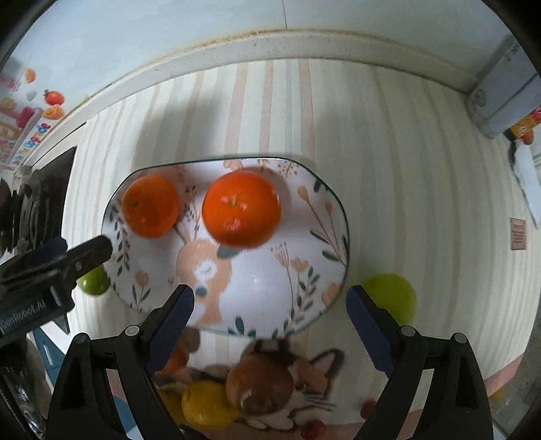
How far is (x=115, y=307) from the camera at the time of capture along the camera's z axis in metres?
0.23

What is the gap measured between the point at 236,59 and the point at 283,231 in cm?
24.6

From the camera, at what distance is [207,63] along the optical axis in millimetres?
217

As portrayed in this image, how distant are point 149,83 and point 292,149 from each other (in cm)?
27.2

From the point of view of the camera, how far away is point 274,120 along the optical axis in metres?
0.21

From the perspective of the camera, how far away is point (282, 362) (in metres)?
0.19

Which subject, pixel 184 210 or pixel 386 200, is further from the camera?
pixel 184 210

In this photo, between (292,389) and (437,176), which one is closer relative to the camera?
(292,389)

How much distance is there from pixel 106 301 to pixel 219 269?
21.0 centimetres

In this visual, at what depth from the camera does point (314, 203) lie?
17.7 cm

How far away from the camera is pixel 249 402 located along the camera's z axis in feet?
0.45

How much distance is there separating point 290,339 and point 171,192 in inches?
7.27

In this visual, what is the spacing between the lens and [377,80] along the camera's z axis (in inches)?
7.60

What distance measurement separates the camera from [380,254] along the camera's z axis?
0.18 metres

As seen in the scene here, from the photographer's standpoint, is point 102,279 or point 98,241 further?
point 102,279

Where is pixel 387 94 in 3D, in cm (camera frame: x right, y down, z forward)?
(15.0, -17.1, 19.0)

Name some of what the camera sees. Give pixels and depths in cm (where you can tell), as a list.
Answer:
- floral plate (304,216): 18.5 cm
- grey box (507,97)
- white ledge (270,43)
- apple (258,381): 14.2 cm

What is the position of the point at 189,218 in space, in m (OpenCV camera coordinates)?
(-0.083, -0.013, 0.206)
